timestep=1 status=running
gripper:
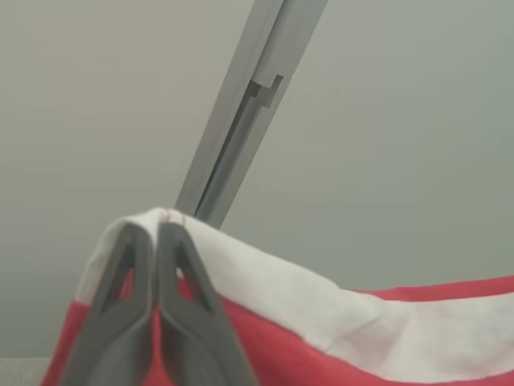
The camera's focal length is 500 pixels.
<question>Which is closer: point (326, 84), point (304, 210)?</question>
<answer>point (326, 84)</answer>
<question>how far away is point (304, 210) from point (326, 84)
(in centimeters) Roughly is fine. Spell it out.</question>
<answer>sixteen centimetres</answer>
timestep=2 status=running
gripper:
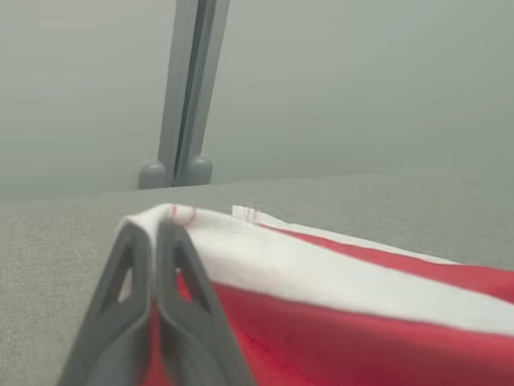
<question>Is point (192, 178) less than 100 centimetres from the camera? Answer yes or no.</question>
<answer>yes</answer>
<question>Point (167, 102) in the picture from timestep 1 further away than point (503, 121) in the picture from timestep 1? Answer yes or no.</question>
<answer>no</answer>
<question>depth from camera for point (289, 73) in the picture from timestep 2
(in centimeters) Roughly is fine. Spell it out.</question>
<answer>seventy-one centimetres</answer>
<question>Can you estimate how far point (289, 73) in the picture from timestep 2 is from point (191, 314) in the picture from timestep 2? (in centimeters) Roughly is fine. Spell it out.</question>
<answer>sixty-six centimetres</answer>
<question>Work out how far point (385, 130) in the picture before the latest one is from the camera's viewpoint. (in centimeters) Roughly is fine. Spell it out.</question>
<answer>sixty centimetres</answer>
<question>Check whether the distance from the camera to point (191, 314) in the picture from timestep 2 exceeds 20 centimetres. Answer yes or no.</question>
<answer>no</answer>
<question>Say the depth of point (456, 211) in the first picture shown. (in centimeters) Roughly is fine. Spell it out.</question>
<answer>seventy-two centimetres</answer>
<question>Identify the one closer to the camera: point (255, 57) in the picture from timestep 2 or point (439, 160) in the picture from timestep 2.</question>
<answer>point (255, 57) in the picture from timestep 2</answer>
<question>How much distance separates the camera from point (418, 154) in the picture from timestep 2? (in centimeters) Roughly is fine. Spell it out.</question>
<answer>ninety-one centimetres</answer>
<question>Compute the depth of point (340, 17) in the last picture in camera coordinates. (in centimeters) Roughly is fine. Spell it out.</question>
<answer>sixty-nine centimetres</answer>
